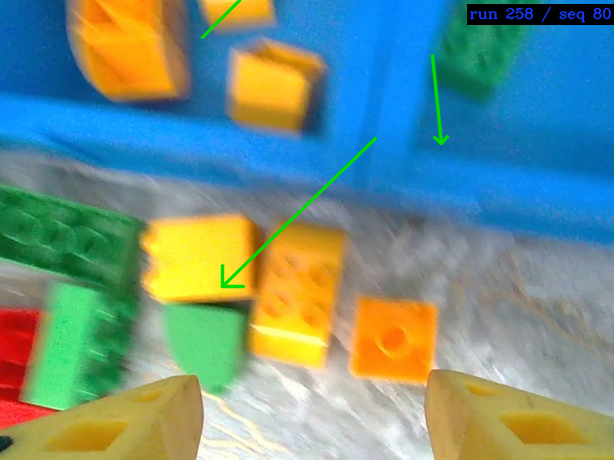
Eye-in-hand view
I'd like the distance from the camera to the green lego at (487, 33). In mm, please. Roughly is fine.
179 mm.
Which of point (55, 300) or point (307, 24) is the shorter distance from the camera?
Point (55, 300).
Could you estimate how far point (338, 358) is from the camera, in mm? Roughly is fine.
184 mm.
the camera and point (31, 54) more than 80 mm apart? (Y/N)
Y.
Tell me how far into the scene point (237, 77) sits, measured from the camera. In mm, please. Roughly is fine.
171 mm.
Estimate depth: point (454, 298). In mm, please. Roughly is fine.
184 mm.
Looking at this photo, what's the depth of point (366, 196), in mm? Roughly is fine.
163 mm.
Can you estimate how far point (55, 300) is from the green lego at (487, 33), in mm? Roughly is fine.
213 mm.
